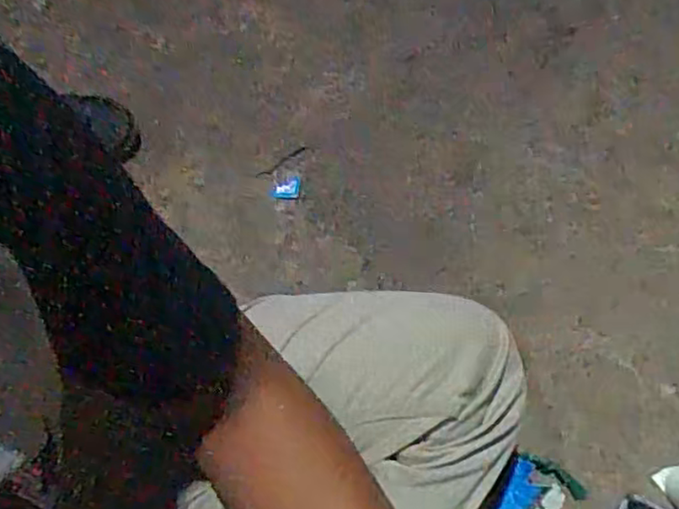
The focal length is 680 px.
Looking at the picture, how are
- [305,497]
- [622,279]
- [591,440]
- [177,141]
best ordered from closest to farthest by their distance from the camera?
[305,497] → [591,440] → [622,279] → [177,141]

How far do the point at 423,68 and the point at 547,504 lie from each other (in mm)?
510

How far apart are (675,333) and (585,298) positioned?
0.092m

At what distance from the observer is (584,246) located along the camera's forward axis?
743mm

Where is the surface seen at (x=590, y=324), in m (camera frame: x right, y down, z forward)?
(0.257, 0.072, 0.693)

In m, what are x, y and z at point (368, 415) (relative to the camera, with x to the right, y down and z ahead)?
(0.020, 0.111, 0.465)

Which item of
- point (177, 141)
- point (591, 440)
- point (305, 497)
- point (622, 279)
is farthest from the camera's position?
point (177, 141)

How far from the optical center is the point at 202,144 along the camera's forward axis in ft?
2.618

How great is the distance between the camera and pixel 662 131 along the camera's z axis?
813mm

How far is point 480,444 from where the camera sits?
1.547 feet

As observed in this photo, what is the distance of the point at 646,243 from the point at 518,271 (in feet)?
0.486

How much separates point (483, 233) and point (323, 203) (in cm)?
18.4

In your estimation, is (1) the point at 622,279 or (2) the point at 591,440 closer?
(2) the point at 591,440

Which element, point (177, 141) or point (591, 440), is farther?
point (177, 141)

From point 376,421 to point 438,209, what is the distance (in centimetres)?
36.3

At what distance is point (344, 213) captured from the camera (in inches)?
30.31

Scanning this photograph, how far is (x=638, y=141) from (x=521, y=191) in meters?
0.161

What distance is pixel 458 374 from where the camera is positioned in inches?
18.38

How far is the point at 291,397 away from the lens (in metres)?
0.440

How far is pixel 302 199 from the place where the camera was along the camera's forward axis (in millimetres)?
784

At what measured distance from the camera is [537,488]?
574mm

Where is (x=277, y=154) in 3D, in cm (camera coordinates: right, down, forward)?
(-7.3, -11.7, 79.2)

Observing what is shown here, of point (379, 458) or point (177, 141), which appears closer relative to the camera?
point (379, 458)
